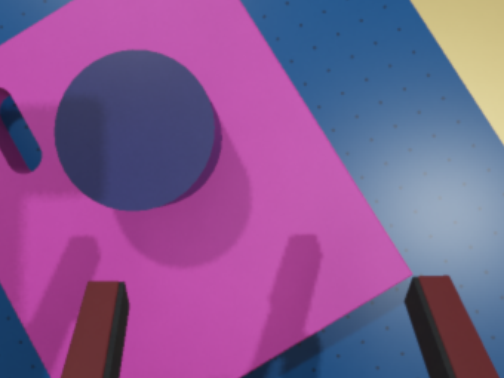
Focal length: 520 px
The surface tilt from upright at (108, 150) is 90 deg.
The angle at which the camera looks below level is 89 deg.
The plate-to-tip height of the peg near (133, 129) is 1.2 in.
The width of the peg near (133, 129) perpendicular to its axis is 1.8 in.
